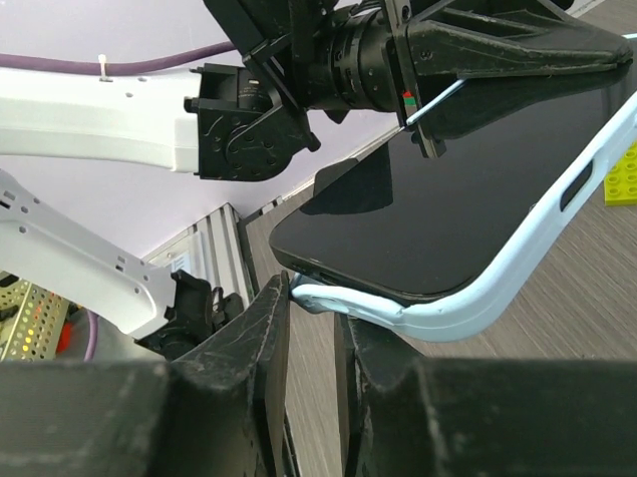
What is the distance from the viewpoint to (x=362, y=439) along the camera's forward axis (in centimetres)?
5.6

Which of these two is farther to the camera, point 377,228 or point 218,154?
point 218,154

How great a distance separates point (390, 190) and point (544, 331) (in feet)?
1.08

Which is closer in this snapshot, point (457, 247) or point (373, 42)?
point (457, 247)

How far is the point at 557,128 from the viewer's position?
132 millimetres

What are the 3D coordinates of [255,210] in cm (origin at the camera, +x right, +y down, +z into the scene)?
(-10.9, -4.7, 75.2)

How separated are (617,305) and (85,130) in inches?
17.54

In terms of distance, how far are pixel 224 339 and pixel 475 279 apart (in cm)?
5.8

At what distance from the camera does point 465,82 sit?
0.19 metres

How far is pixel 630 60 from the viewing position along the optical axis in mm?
144

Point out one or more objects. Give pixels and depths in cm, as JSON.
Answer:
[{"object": "phone", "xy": [465, 167], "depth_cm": 13.6}]

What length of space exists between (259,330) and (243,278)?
1.826 feet

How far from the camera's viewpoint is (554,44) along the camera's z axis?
15.7 centimetres

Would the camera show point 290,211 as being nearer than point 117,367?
No

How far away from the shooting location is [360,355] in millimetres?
82

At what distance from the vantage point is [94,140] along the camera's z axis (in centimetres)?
28.2

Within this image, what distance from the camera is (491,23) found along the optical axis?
0.18 m

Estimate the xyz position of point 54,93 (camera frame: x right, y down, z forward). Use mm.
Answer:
(-161, -88, 263)
